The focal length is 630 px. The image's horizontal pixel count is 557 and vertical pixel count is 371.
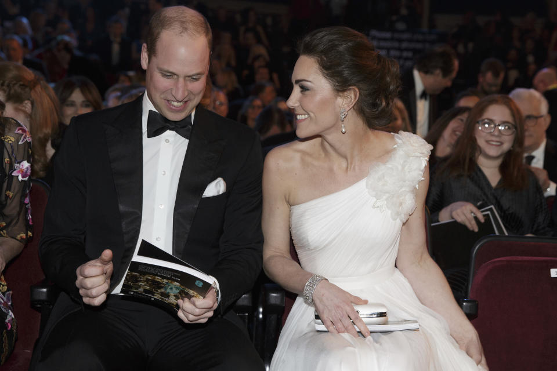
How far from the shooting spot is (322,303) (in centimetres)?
252

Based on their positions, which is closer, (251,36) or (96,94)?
(96,94)

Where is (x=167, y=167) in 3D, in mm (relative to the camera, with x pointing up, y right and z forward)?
(81, -487, 2766)

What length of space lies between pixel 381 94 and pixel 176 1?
413 inches

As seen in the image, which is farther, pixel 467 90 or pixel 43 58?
pixel 43 58

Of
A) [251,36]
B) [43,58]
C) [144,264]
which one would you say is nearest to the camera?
[144,264]

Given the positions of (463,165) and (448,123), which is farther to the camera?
(448,123)

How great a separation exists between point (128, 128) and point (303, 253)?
38.6 inches

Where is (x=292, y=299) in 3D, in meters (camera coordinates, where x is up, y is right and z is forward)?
(-0.57, 0.07, 3.13)

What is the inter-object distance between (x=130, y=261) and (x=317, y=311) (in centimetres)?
77

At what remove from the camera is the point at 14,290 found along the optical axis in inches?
118

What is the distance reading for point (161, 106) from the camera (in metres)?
2.75

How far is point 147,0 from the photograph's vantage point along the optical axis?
1220cm

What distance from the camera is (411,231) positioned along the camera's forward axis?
2.92 meters

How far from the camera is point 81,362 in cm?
224

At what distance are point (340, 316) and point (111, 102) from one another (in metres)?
3.79

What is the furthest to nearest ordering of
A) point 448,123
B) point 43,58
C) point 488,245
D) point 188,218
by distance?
point 43,58 → point 448,123 → point 488,245 → point 188,218

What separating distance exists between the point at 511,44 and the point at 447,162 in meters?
9.80

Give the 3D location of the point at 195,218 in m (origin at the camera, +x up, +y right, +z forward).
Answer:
(-0.14, -0.36, 2.74)

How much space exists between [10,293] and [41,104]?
1455mm

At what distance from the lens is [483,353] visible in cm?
286

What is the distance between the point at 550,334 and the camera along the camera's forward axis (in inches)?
117

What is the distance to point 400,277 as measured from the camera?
292 centimetres
